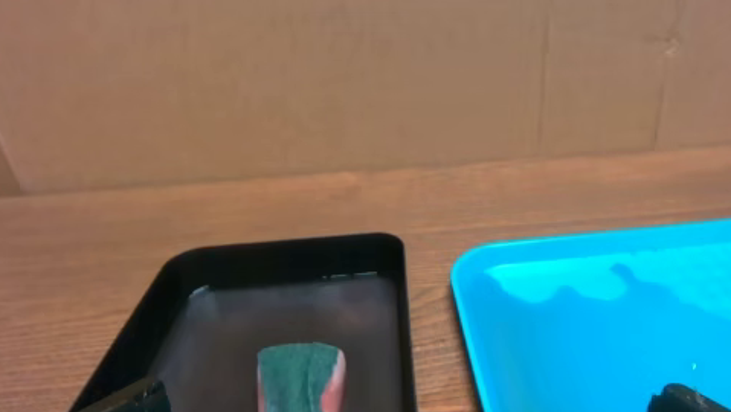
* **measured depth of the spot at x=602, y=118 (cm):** 58.8
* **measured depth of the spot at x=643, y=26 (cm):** 54.0
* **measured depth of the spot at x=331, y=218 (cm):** 52.5
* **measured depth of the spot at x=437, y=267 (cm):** 42.5
